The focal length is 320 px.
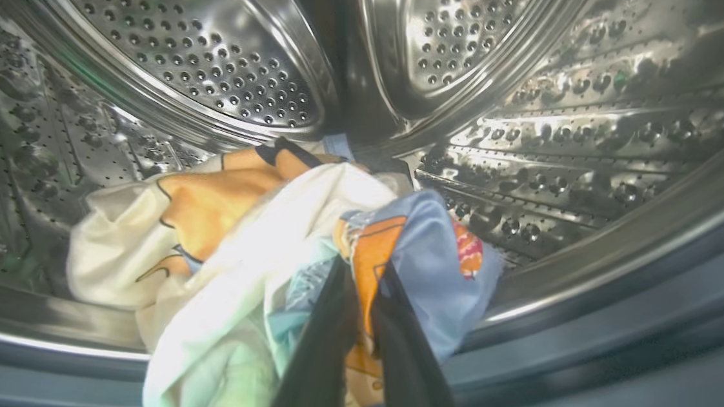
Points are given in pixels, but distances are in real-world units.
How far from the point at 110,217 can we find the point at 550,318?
0.594 ft

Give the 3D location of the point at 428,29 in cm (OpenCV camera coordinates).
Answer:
(6.1, -16.2, 30.1)

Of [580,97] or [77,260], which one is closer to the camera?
[77,260]

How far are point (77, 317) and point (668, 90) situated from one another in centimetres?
34.1

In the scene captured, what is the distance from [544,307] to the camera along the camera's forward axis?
0.110 metres

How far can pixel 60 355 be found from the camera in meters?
0.112

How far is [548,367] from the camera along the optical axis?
0.318ft

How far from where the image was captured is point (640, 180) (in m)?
0.196

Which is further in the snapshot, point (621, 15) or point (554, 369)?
point (621, 15)

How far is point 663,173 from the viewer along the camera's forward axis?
18.7 centimetres

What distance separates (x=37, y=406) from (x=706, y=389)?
19.5 cm

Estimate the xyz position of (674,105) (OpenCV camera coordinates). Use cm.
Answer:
(19.7, -6.3, 19.0)

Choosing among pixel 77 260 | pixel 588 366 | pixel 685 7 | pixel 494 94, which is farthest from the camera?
pixel 494 94

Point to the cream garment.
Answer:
(216,277)

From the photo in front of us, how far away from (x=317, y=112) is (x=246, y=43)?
0.306 ft

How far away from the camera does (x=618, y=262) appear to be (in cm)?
10.3

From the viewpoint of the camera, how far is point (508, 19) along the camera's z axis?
29.3 cm

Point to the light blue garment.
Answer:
[436, 264]

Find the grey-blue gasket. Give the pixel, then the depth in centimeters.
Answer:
(604, 335), 9.3 centimeters

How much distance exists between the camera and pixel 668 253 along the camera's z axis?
9.2 centimetres
